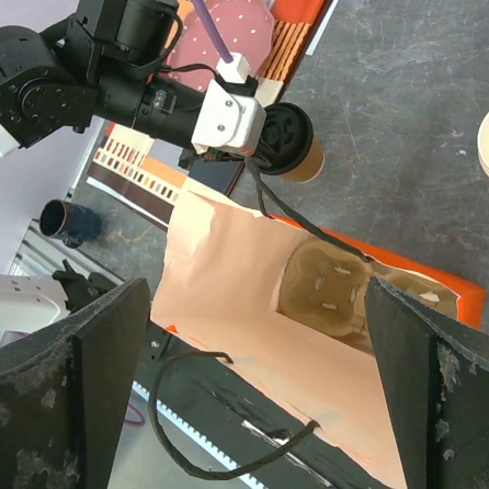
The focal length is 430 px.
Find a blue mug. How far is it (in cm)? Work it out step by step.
Pixel: (70, 223)
Edges: (43, 210), (97, 237)
Span in the image = sqrt((97 - 43)**2 + (237 - 210)**2) = 60 px
Real span ~ 9.6 cm
Distance = focal length * real span / span in the image = 430 * 9.6 / 60 = 68.8 cm
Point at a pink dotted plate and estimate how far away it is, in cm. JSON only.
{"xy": [243, 18], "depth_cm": 67.3}
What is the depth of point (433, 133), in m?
0.519
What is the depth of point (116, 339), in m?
0.116
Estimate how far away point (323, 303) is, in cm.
53.5
